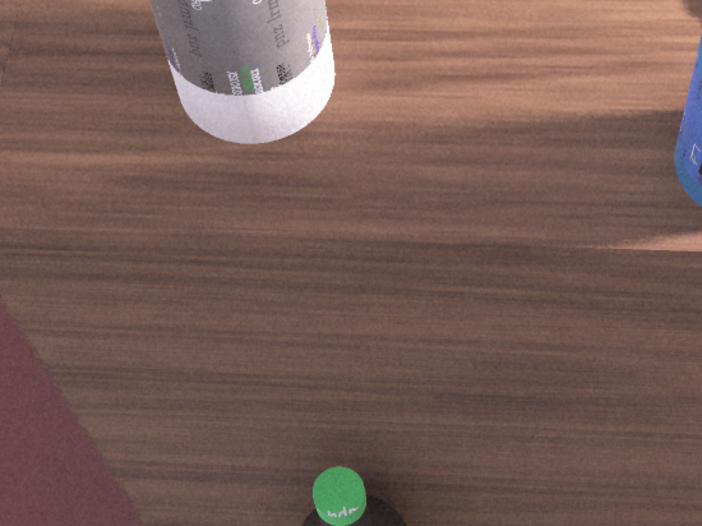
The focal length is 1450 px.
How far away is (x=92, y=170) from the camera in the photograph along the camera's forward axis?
2.239 ft

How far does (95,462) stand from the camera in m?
1.18

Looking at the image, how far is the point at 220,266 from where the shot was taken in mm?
689

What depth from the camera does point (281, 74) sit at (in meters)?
0.64

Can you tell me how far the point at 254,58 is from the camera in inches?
24.59

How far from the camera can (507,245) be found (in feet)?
2.13

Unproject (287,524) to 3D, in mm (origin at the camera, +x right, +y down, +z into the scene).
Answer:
(-45, 186, 1041)

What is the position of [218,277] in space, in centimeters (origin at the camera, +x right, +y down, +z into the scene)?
(-6.3, 0.7, 70.0)

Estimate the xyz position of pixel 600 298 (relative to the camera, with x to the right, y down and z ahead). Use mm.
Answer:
(118, 17, 687)

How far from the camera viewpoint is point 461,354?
0.76 metres

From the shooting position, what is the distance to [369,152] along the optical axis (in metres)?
0.68

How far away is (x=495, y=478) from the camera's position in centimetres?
92.1
